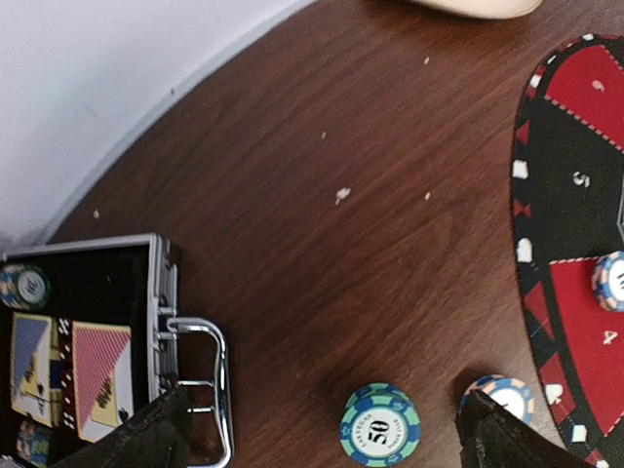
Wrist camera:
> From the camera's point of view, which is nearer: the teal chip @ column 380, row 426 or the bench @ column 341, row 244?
Looks like the teal chip.
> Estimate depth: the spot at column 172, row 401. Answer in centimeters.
8.4 centimeters or so.
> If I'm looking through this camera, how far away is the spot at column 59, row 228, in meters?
The camera is 0.250 meters from the spot at column 59, row 228.
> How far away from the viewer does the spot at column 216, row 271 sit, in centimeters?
About 21.3 centimeters.
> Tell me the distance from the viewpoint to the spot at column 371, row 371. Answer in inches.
7.2 inches or so.
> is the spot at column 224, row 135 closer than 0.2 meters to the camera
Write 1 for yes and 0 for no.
0
